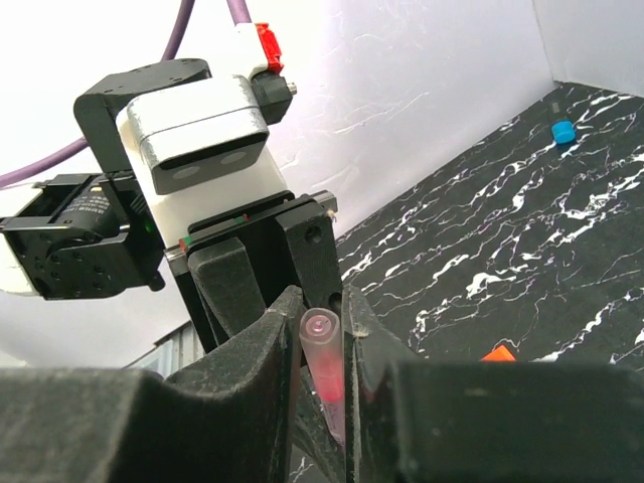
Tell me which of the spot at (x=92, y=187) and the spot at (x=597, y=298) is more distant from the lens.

spot at (x=597, y=298)

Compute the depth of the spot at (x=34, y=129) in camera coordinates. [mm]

572

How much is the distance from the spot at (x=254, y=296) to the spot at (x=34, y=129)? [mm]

544

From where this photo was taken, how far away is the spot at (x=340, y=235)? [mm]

724

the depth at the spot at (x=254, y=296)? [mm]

179

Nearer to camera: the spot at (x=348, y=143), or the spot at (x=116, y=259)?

spot at (x=116, y=259)

